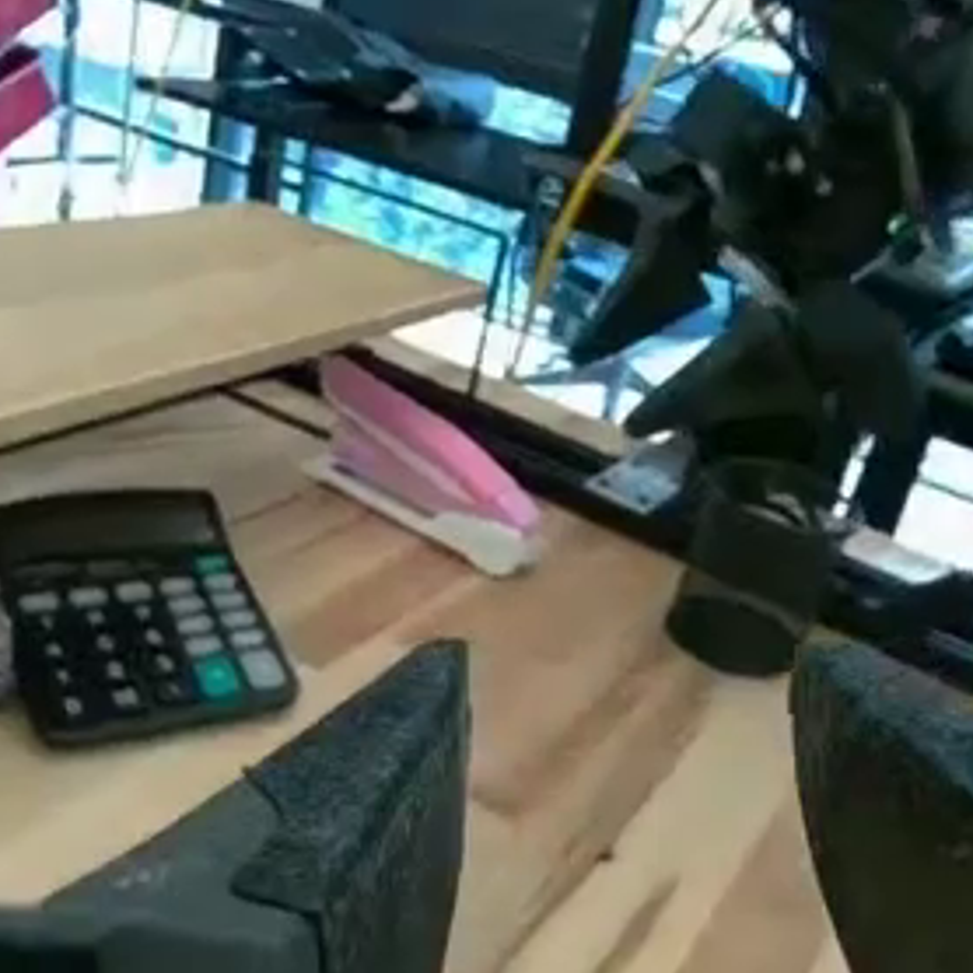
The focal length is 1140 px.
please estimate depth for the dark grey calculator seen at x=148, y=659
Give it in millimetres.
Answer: The camera is 519 millimetres from the dark grey calculator seen at x=148, y=659.
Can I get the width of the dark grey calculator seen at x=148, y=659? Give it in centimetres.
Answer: Just about 11.1 centimetres.
